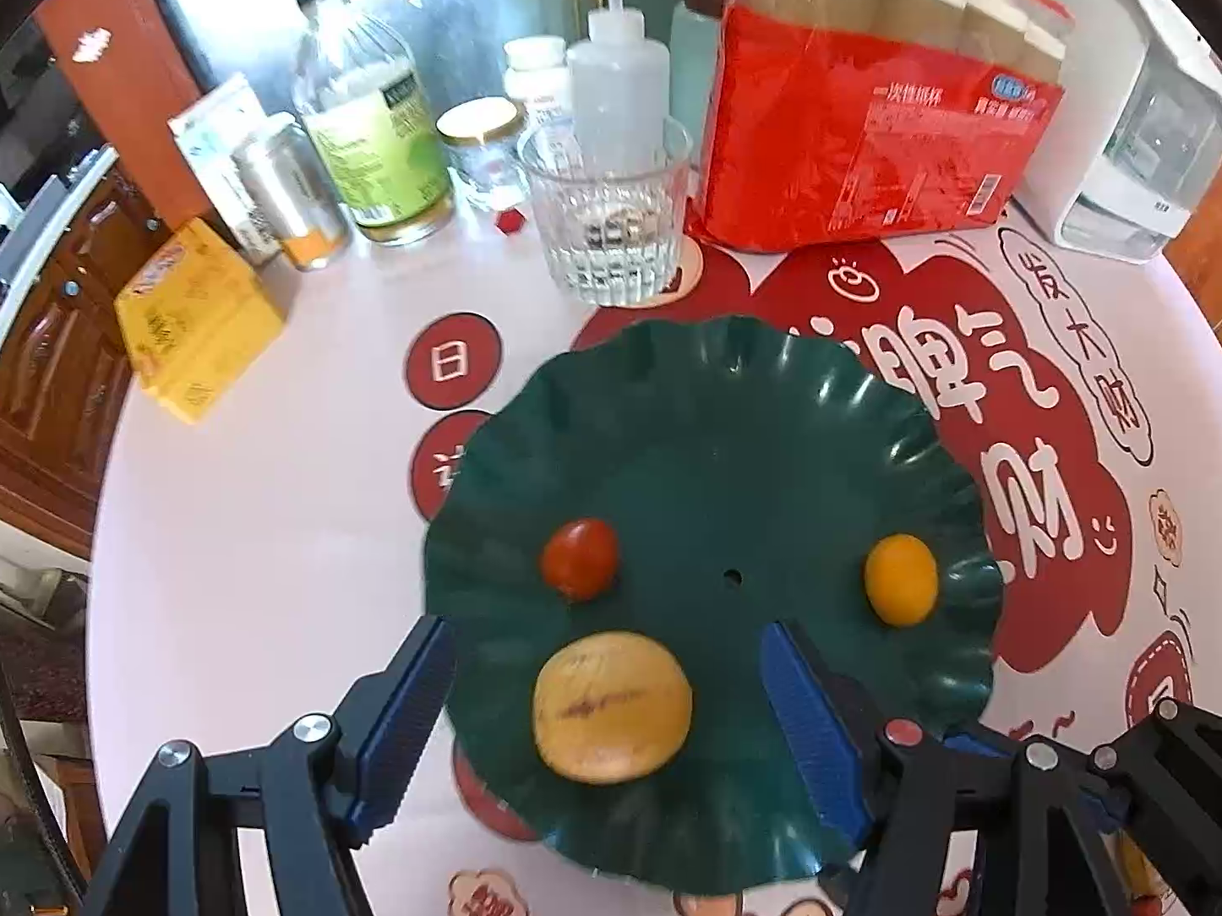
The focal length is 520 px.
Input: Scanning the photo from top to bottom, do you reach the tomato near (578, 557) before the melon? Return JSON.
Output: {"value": "yes"}
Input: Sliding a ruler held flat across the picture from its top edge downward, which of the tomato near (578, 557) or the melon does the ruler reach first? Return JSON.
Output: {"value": "the tomato"}
